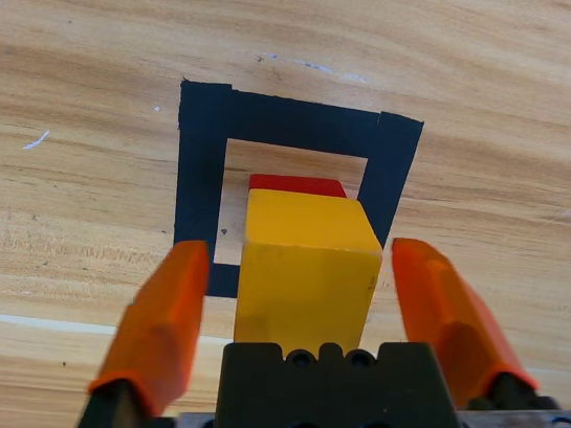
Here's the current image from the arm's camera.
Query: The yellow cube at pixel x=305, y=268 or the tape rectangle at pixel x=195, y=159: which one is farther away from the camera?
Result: tape rectangle
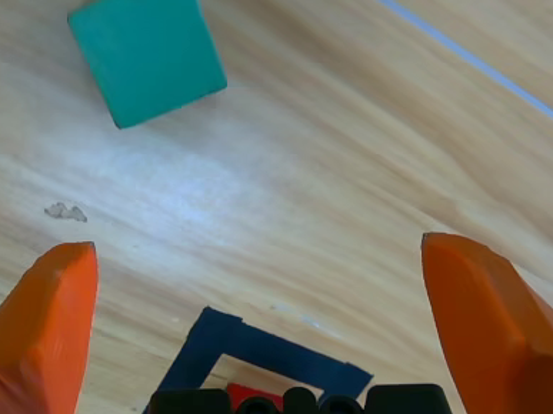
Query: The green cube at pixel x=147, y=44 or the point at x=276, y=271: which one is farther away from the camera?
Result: point at x=276, y=271
